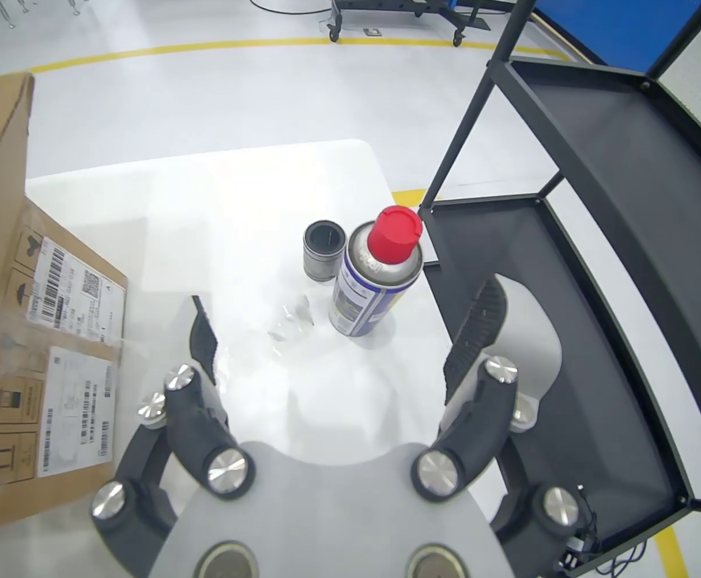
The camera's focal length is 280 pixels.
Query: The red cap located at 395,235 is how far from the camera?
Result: 18.3 cm
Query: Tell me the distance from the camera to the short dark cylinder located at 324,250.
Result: 31.3 cm
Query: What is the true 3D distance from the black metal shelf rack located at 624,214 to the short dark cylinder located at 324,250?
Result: 32.9 cm
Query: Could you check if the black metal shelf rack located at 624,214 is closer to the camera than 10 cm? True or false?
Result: false
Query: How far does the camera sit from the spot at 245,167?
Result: 43.1 cm
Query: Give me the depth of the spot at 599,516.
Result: 45.6 cm
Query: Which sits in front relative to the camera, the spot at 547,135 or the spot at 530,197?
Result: the spot at 547,135
